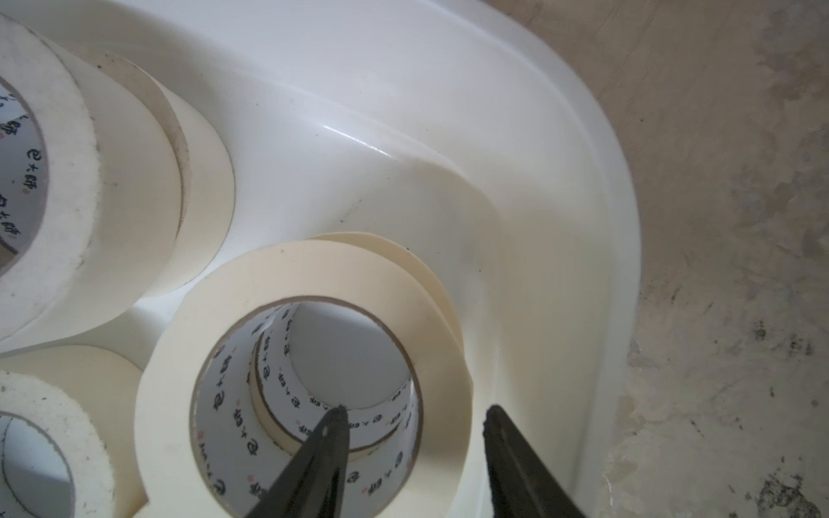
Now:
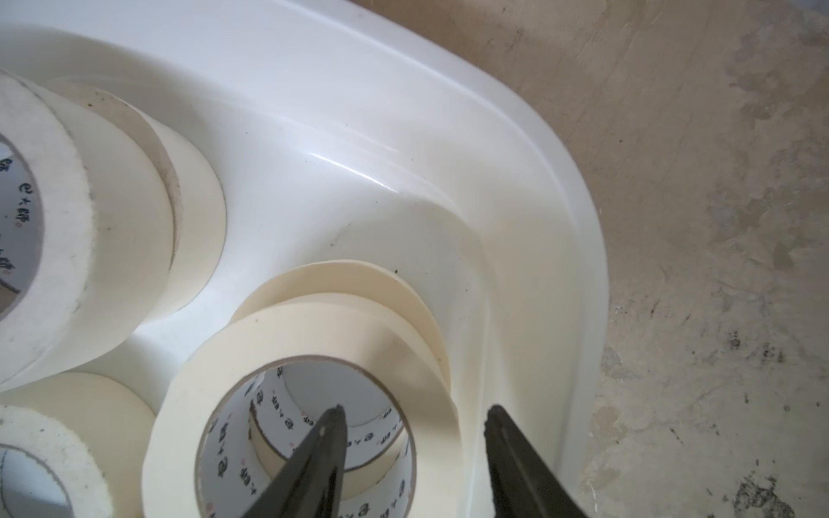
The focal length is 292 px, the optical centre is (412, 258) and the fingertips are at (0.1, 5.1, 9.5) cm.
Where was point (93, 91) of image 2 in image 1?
[103, 52]
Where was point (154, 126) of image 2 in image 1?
[164, 90]
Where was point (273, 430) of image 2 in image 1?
[279, 407]
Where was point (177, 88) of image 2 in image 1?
[189, 56]
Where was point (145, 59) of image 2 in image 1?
[156, 23]
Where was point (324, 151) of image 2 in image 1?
[335, 124]
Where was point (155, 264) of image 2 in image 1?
[161, 228]
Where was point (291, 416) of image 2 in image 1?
[297, 395]
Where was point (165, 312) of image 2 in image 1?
[170, 285]
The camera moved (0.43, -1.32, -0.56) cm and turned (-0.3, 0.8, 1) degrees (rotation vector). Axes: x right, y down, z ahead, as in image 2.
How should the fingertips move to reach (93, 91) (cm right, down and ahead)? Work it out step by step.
Match in image 1: (103, 52)
Lens distortion: small
Corrected for the turn = (103, 52) rotated by (0.3, -0.8, -1) degrees = (89, 52)
Parallax in y = 52 - 91 = -39 px
Pixels from centre = 52 - 258 = -206 px
Depth = (focal length * move down - pixels from centre * move ahead) / parallax = (292 * (-1.32) - (-206) * (-0.56)) / (-39) = (-385.44 - 115.36) / (-39) = -500.8 / (-39) = 12.8 cm
Right of the camera ~ -14.1 cm
Down from the camera ~ -6.9 cm
Offset = (right, down, depth) - fingertips = (-14.1, -6.9, 12.8) - (0.1, 5.1, 9.5) = (-14.2, -12.0, 3.3) cm
Is that point where the fingertips would close? no
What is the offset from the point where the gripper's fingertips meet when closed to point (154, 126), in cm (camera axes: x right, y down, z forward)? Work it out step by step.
Match in image 1: (164, 90)
Lens distortion: small
Corrected for the turn = (164, 90) rotated by (0.3, -0.8, -1) degrees = (153, 90)
Parallax in y = 90 - 126 = -36 px
Pixels from centre = 90 - 258 = -168 px
Depth = (focal length * move down - pixels from centre * move ahead) / parallax = (292 * (-1.32) - (-168) * (-0.56)) / (-36) = (-385.44 - 94.08) / (-36) = -479.52 / (-36) = 13.3 cm
Right of the camera ~ -11.8 cm
Down from the camera ~ -5.7 cm
Offset = (right, down, depth) - fingertips = (-11.8, -5.7, 13.3) - (0.1, 5.1, 9.5) = (-11.9, -10.8, 3.8) cm
Is that point where the fingertips would close? no
